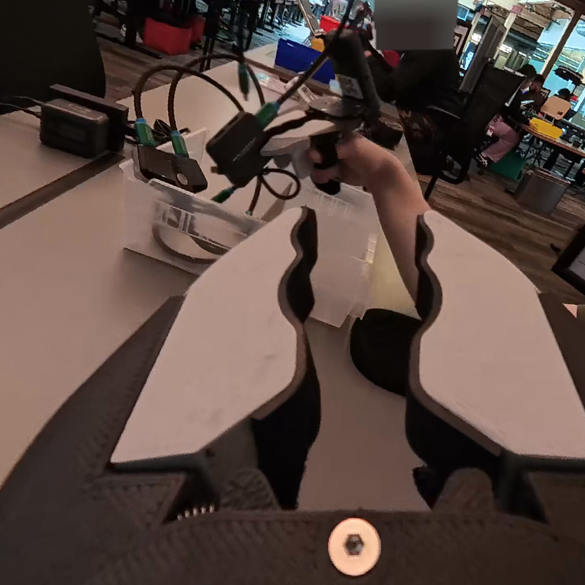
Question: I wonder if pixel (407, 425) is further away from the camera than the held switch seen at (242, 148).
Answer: No.

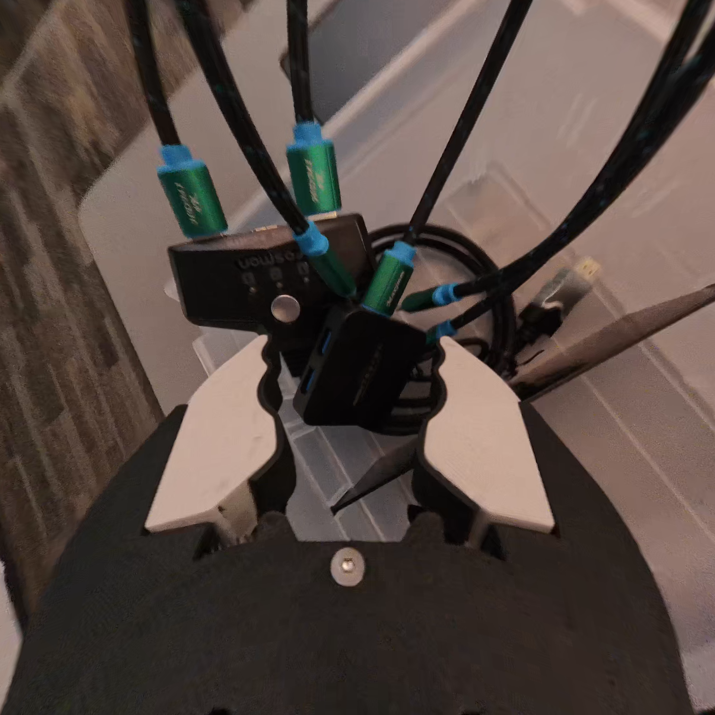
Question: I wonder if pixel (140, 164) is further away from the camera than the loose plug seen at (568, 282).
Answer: Yes.

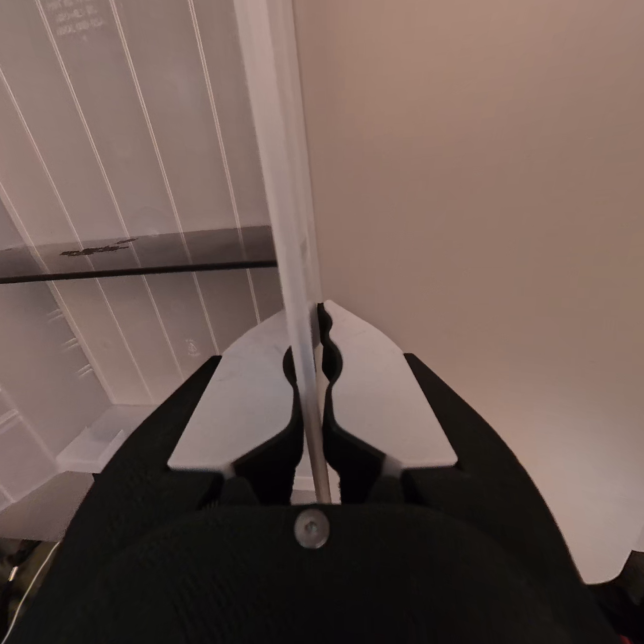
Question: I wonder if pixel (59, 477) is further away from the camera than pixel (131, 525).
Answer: Yes.

